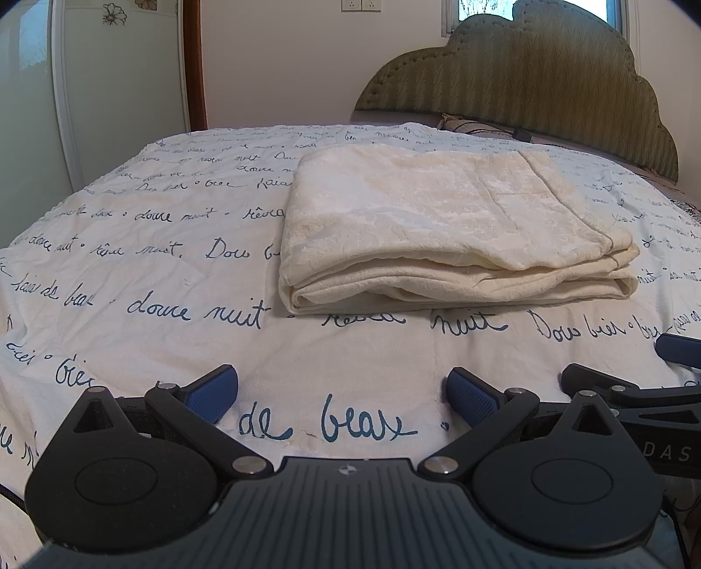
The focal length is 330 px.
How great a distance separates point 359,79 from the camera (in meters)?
1.23

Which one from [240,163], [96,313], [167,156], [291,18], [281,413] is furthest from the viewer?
[291,18]

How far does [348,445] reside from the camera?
118mm

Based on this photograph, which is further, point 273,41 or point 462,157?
point 273,41

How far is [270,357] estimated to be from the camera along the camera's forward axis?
151 millimetres

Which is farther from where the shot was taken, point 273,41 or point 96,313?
point 273,41

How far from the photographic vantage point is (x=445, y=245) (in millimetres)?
156

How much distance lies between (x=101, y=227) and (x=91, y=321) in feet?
0.52

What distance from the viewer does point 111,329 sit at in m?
0.16

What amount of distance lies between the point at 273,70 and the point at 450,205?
1426mm

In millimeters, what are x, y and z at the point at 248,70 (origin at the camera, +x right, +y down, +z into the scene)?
(-453, -1044, 1207)

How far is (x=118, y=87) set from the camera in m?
0.75

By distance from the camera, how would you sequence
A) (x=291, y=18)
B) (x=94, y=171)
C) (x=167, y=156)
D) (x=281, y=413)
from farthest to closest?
(x=291, y=18) > (x=94, y=171) > (x=167, y=156) > (x=281, y=413)

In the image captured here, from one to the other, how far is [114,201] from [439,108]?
1.38 m

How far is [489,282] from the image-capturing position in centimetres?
16.8

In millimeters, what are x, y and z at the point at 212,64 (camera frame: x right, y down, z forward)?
(-635, -1100, 1171)

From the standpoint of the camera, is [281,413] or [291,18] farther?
[291,18]

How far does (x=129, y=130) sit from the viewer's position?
2.892 ft

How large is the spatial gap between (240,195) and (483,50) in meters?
1.43

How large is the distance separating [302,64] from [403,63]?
0.45 meters

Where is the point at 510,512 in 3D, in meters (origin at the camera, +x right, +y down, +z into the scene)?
(0.029, 0.039, 0.044)

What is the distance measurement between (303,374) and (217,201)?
0.758 feet

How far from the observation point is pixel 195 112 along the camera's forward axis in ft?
4.19
